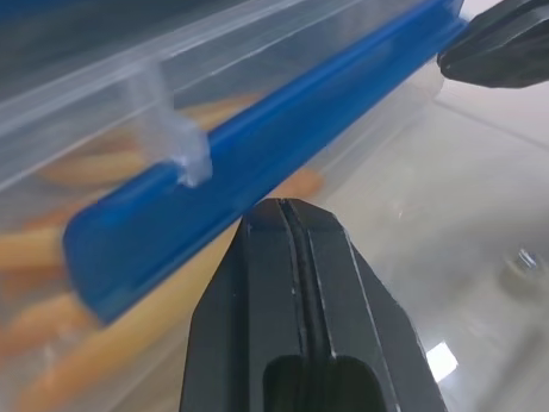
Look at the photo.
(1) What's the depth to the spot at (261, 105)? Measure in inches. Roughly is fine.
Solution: 4 inches
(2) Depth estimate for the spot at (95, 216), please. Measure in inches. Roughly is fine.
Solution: 3 inches
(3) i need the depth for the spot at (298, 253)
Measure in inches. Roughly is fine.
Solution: 3 inches
